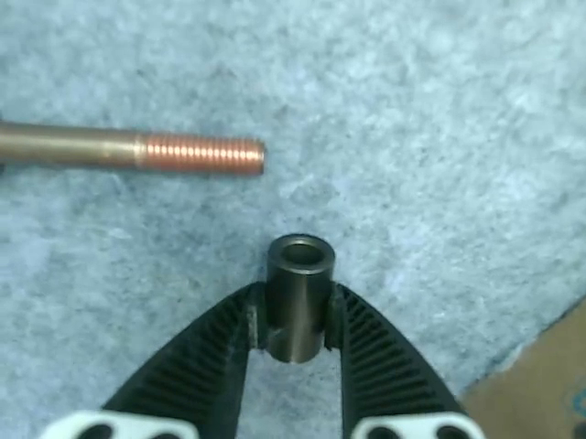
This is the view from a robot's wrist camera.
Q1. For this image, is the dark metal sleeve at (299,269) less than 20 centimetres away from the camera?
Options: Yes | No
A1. Yes

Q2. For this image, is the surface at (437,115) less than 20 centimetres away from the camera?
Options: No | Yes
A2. Yes

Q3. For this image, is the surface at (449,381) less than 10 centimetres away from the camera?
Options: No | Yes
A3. No

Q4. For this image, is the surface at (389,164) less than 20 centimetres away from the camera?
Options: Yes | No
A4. Yes

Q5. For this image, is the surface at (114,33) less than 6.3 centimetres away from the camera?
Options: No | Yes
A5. No

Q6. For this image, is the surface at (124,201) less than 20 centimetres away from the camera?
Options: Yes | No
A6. Yes

